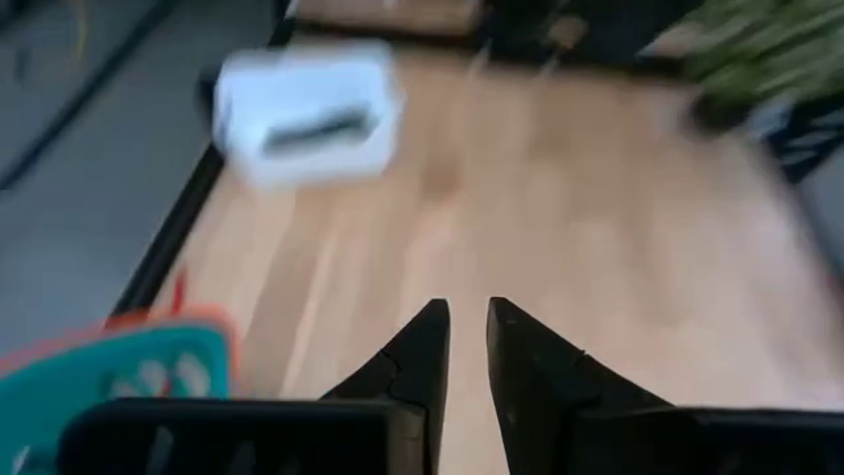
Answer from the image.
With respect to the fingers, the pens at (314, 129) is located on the left.
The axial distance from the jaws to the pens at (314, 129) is 0.42 m.
